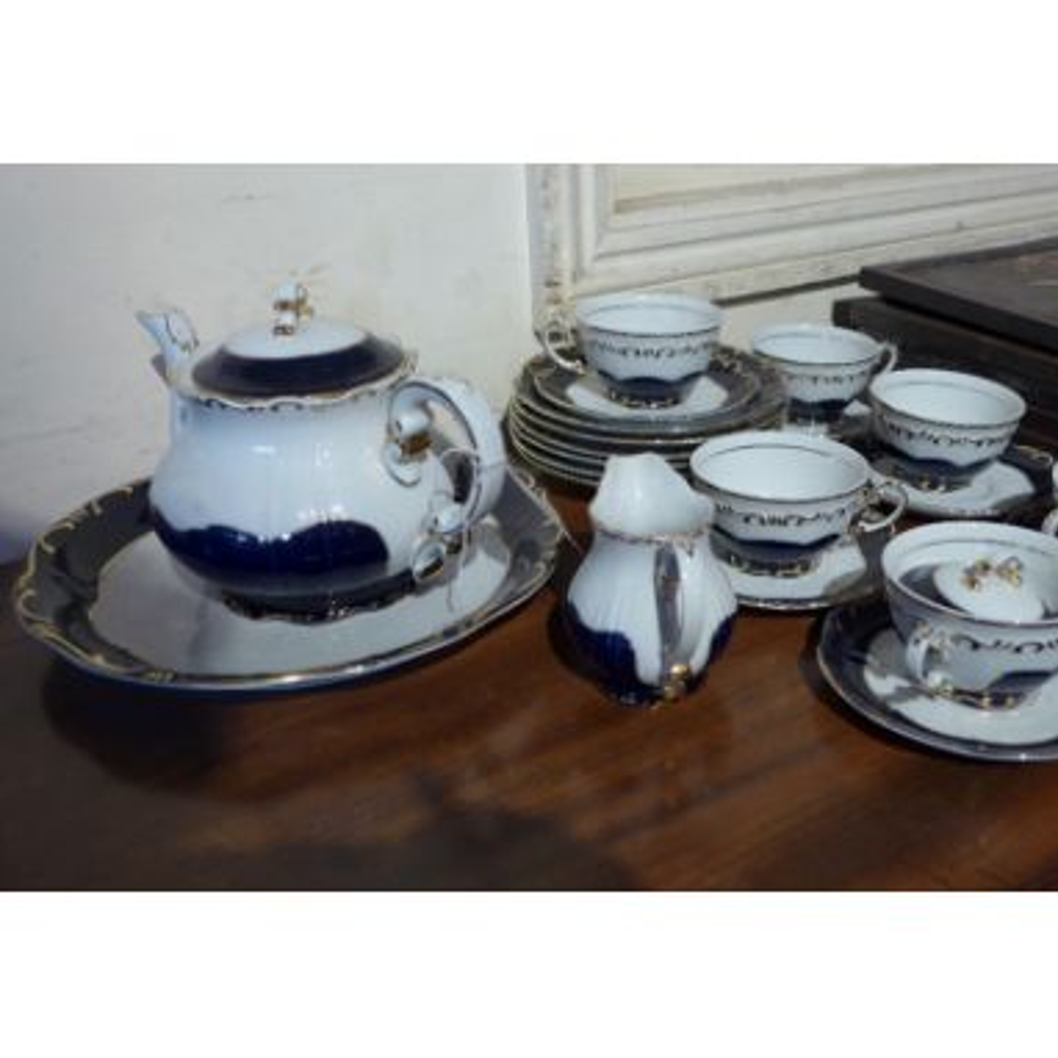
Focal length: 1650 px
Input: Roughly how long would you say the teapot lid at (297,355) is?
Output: 9.9 cm
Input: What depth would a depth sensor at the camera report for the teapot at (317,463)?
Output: 80.5 cm
